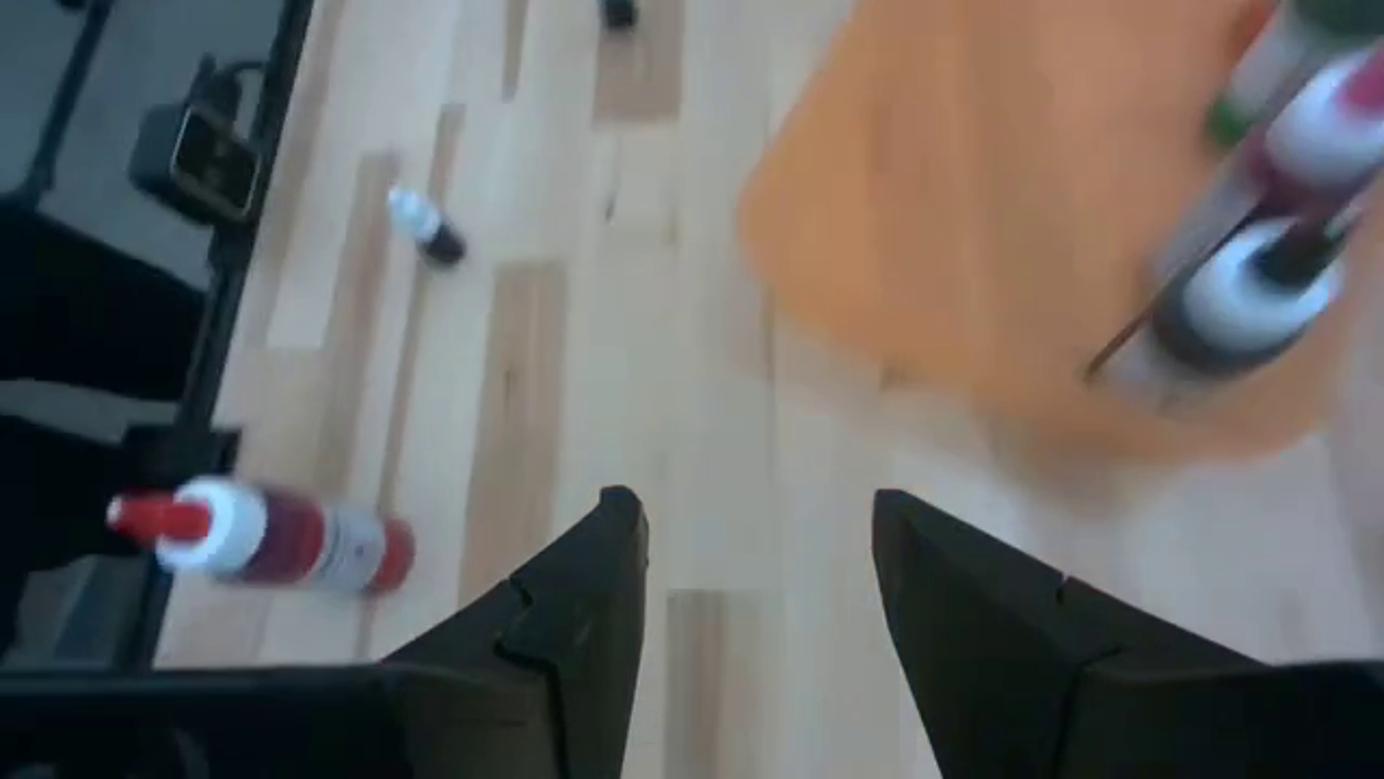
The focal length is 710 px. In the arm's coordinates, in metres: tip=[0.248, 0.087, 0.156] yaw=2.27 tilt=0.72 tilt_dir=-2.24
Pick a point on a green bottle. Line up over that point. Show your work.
Green bottle: pixel (1309, 35)
Going straight down, the gripper lands at: (801, 597)
Gap right in the picture: about 0.185 m
Gap up in the picture: about 0.181 m
Picture right, in the arm's axes = (cos(yaw), sin(yaw)) = (cos(2.27), sin(2.27)) = (-0.644, 0.765)
Picture up, in the arm's axes = (-sin(yaw), cos(yaw)) = (-0.765, -0.644)
Move = gap right * picture right + gap up * picture up = 0.185 * (-0.644, 0.765) + 0.181 * (-0.765, -0.644) = (-0.258, 0.025) m
New position = tip + move = (0.248, 0.087) + (-0.258, 0.025) = (-0.010, 0.112) m
Distance to move = sqrt((-0.258)^2 + 0.025^2) = 0.259 m
Lined up before moving (within 0.02 m)? 0.259 >= 0.02, so no
